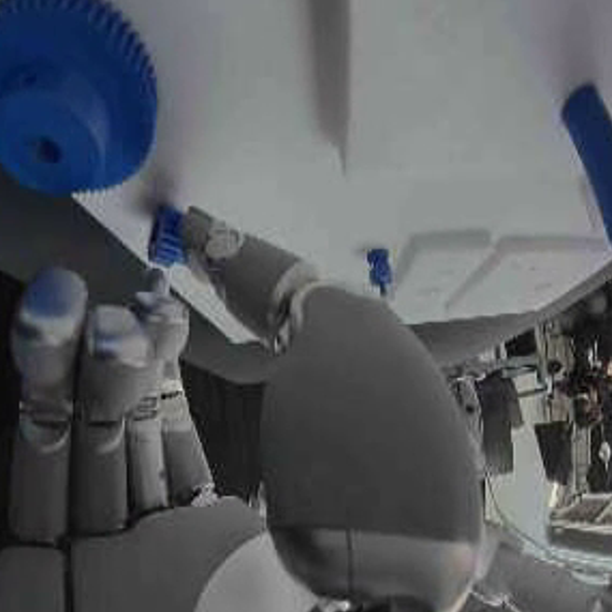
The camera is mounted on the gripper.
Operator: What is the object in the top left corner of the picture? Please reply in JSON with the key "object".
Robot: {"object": "blue gear"}
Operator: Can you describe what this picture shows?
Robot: A grey robotic hand reaches toward blue plastic parts on a pale surface, with a cluttered area in the background on the right.
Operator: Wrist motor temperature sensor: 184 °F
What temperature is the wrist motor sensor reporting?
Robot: The wrist motor sensor is reporting 184 °F.
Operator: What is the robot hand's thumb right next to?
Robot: The tip of the thumb is right next to a small blue ridged piece.
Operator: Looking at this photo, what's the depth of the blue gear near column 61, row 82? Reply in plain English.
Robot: 4.4 cm, roughly.
